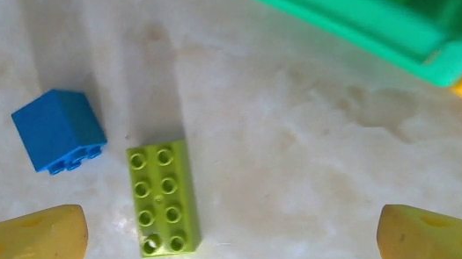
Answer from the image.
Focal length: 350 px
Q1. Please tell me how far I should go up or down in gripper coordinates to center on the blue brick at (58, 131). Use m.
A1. 0.033 down

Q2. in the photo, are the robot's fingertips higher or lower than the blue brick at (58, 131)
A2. lower

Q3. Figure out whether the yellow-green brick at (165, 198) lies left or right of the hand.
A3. left

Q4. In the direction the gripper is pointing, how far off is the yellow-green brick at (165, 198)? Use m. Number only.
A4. 0.083

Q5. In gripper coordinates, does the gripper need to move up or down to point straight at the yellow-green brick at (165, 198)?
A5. down

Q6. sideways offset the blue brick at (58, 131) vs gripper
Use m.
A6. 0.098 to the left

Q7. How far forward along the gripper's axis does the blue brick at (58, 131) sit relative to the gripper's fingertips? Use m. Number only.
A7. 0.099

